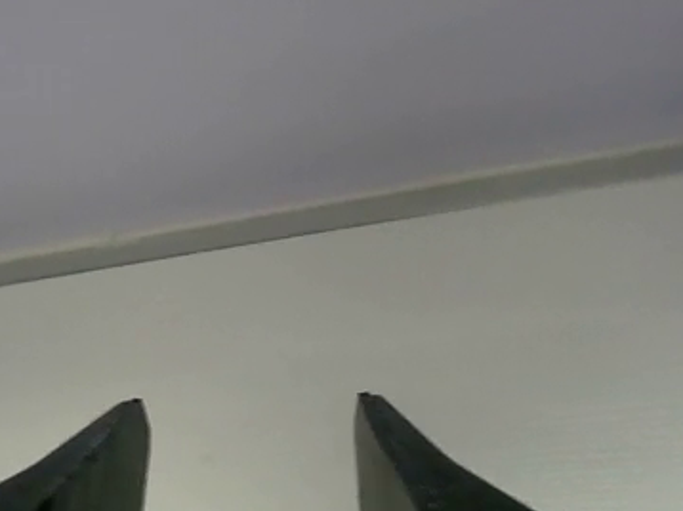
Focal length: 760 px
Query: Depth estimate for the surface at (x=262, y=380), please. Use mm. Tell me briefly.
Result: It's about 395 millimeters away.
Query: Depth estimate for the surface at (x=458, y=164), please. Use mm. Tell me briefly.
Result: It's about 471 millimeters away.
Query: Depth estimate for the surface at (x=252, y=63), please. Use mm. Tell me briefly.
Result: It's about 428 millimeters away.
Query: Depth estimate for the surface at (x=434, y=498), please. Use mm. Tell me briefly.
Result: It's about 92 millimeters away.
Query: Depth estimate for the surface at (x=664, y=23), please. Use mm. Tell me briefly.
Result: It's about 400 millimeters away.
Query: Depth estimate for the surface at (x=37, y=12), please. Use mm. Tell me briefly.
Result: It's about 410 millimeters away.
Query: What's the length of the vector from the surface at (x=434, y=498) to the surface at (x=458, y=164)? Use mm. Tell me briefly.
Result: That's roughly 393 millimeters.
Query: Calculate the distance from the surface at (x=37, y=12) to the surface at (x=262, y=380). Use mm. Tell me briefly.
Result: Best guess: 236 millimeters.
